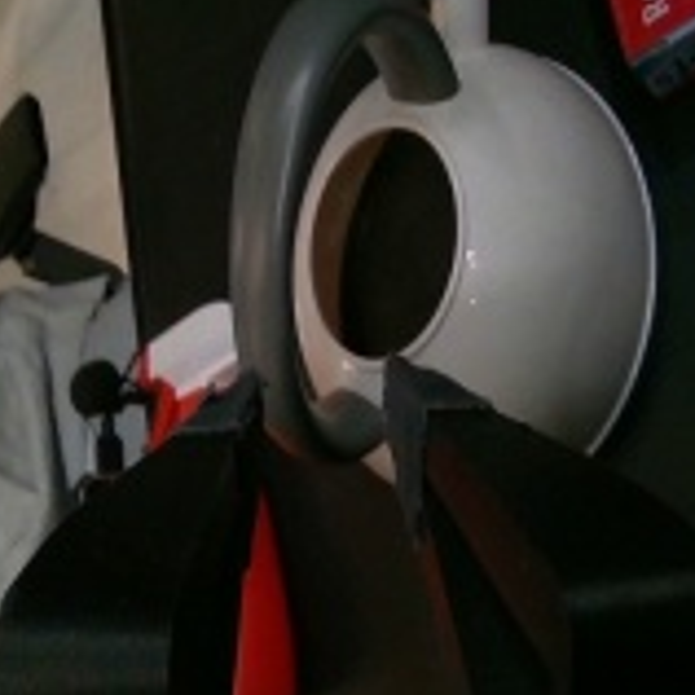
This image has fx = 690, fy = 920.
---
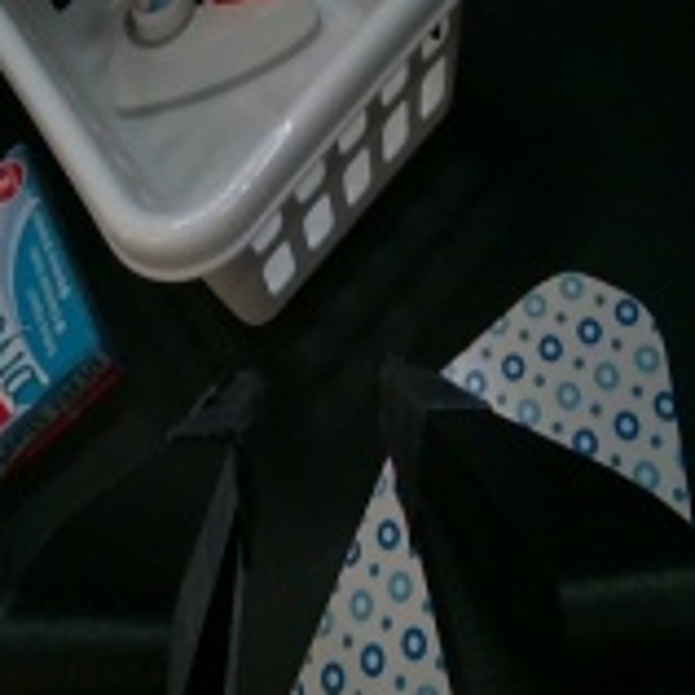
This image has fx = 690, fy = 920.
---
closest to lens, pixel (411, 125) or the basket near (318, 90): The basket near (318, 90)
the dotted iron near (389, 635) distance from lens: 0.271 meters
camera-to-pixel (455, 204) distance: 0.338 meters
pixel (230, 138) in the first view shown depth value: 0.347 meters
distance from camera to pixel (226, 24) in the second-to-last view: 0.359 meters
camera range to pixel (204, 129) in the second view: 0.380 meters
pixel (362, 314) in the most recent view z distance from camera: 0.328 meters
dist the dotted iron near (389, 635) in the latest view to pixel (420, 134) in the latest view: 0.171 meters
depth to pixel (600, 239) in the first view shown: 0.202 meters
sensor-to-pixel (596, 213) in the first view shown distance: 0.201 meters
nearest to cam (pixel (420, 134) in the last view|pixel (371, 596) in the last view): Pixel (371, 596) in the last view
